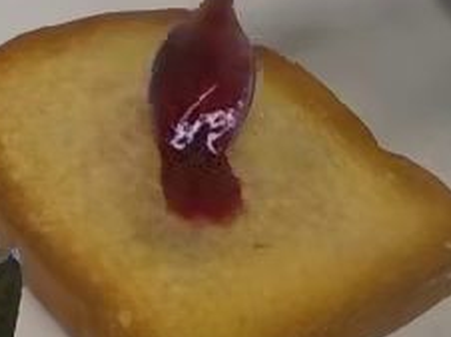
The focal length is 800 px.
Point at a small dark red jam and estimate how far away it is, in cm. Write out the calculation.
Pixel: (202, 70)
Opposite edges: (189, 218), (210, 0)
Size in pixels = √((210 − 189)² + (218 − 0)²) = 219 px
True size ≈ 5.6 cm
Distance = focal length × true size ÷ size in pixels = 800 × 5.6 ÷ 219 = 20.5 cm
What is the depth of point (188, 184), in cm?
20.1
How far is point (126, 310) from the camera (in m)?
0.171
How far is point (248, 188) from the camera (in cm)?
20.5
